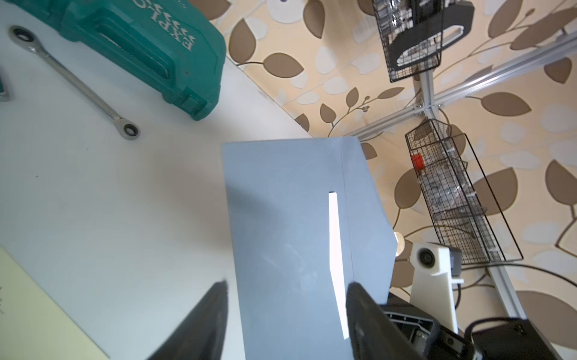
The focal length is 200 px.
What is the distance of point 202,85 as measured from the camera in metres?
0.329

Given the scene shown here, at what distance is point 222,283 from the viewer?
321 millimetres

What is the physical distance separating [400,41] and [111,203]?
49.4 centimetres

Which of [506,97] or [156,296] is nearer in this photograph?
[156,296]

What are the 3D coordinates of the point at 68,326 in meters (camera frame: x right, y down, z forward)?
(-0.204, 0.128, 0.186)

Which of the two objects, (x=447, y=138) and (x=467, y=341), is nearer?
(x=467, y=341)

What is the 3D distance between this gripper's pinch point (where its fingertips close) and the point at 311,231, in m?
0.075

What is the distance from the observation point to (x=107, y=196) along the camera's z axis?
0.769 ft

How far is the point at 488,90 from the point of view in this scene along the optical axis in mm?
637

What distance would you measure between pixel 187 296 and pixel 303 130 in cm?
60.2

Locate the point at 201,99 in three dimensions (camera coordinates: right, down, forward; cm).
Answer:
(-14.0, -12.2, 32.8)

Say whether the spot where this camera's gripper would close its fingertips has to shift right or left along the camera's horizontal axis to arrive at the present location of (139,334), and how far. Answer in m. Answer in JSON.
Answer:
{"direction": "left", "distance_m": 0.166}

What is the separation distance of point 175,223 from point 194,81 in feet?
0.681

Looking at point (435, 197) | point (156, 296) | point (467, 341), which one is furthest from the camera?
point (435, 197)

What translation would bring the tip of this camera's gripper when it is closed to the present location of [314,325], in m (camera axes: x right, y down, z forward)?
(0.022, 0.064, 0.074)

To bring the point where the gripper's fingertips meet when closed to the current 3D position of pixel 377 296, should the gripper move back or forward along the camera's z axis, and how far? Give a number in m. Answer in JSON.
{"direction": "forward", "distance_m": 0.106}

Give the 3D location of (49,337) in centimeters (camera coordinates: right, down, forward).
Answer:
(-21.0, 13.0, 17.7)

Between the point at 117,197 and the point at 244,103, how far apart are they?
34.2 centimetres

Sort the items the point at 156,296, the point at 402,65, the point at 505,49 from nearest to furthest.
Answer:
the point at 156,296
the point at 402,65
the point at 505,49

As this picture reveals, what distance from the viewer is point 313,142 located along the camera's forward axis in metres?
0.164

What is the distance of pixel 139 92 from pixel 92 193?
0.154 meters

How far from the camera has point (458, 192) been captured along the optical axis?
47.9 cm

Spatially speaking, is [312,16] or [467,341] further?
[312,16]

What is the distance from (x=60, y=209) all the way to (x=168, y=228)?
10.5cm

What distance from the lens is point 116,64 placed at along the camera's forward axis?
27.8 cm

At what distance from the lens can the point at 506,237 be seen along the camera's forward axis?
0.519 meters

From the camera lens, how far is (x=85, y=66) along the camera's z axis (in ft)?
0.827
